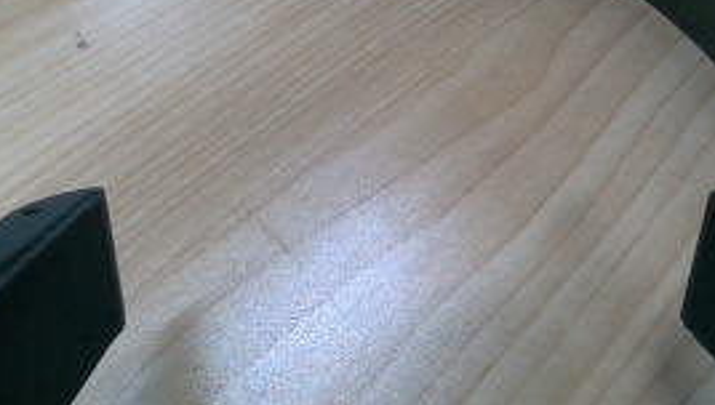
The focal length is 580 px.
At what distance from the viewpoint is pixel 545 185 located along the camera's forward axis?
0.13 metres

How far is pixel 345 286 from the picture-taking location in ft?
0.39

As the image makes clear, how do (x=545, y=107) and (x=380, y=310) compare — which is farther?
(x=545, y=107)

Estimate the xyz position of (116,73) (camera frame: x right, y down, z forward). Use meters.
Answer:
(-0.060, -0.032, 0.144)

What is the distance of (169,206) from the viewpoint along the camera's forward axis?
127mm

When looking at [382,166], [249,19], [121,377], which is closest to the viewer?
[121,377]

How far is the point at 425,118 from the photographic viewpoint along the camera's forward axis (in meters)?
0.14

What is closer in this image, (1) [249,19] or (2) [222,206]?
(2) [222,206]

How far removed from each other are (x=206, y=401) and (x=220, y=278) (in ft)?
0.08

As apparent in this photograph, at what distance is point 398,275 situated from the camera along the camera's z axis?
119 mm

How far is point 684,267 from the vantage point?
0.12 meters

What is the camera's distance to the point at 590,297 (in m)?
0.12

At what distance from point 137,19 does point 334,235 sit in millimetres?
81

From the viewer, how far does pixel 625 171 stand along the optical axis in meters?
0.13

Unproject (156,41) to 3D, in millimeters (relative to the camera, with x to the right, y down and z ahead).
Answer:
(-51, -41, 149)

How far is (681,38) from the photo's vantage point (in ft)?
0.49

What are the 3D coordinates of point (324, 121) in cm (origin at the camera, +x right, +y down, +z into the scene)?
(-0.8, -1.9, 13.8)

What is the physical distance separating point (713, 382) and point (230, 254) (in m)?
0.10

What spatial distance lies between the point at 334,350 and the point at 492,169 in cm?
5.4

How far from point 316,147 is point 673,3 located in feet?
0.34

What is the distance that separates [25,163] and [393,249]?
8.5 cm

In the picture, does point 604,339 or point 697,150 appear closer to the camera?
point 604,339

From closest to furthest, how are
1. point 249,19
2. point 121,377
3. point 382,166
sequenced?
1. point 121,377
2. point 382,166
3. point 249,19
